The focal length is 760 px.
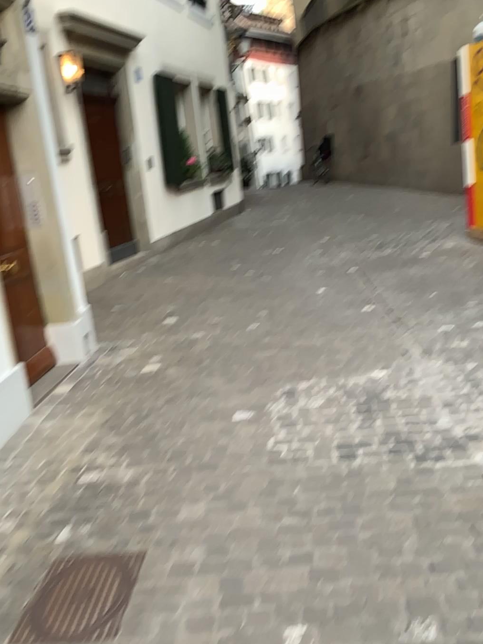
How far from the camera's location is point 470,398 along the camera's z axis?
413 cm

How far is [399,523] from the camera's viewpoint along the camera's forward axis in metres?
2.89

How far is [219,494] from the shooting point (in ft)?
10.8

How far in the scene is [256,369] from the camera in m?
4.96

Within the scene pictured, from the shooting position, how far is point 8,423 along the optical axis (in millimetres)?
4263

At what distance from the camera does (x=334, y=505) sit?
10.1ft

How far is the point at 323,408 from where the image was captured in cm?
418

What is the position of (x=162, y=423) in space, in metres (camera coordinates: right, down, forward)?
(-0.43, 0.56, 4.19)

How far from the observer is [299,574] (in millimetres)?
2630

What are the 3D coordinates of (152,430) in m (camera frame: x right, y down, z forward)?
(-0.48, 0.58, 4.11)

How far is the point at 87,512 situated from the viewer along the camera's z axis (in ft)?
10.7

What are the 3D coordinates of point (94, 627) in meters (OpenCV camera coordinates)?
(-0.48, 0.99, 2.47)
